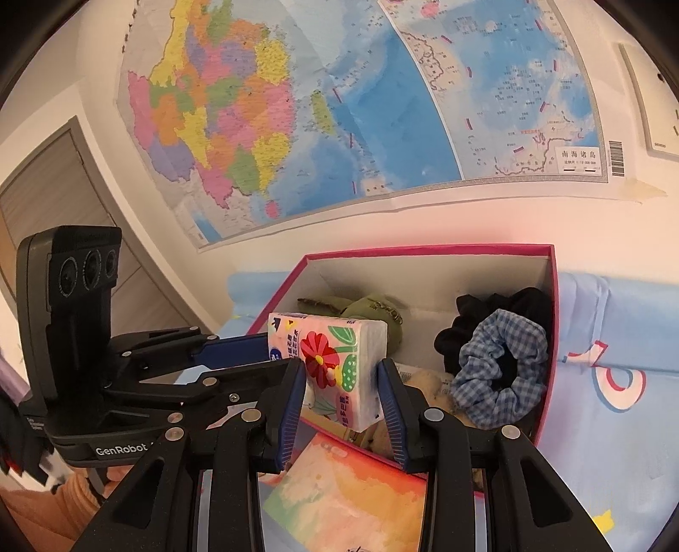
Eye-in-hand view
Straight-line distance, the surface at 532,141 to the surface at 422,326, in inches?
8.5 inches

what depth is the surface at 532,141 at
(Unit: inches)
5.0 inches

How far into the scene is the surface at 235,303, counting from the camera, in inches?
24.6 inches

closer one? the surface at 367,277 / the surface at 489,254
The surface at 489,254

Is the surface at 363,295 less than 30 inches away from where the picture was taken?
Yes

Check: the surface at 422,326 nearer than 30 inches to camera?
Yes

